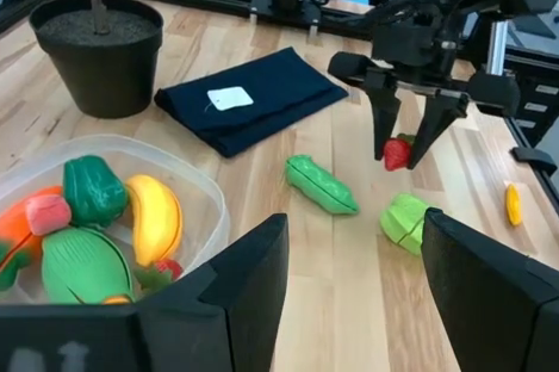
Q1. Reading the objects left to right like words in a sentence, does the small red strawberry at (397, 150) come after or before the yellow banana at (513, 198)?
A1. Before.

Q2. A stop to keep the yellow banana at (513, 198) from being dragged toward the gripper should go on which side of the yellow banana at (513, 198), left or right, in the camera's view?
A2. Left.

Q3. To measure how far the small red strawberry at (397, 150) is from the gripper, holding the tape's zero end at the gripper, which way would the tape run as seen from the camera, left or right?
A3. Right.

